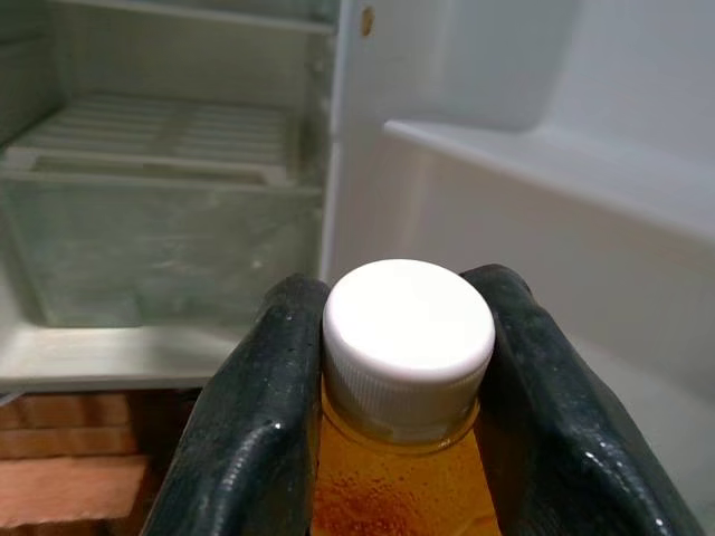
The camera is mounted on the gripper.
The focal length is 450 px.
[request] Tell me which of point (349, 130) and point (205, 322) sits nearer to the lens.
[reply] point (349, 130)
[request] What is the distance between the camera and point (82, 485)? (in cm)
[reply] 62.5 centimeters
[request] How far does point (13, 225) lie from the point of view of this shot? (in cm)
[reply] 52.3 centimeters
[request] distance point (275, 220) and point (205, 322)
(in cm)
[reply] 19.6 centimeters
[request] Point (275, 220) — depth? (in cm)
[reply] 56.8 centimeters
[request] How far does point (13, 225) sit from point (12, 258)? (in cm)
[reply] 4.8 centimeters
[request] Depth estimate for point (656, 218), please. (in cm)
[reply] 20.4 centimeters
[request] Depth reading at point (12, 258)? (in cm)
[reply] 54.6 centimeters
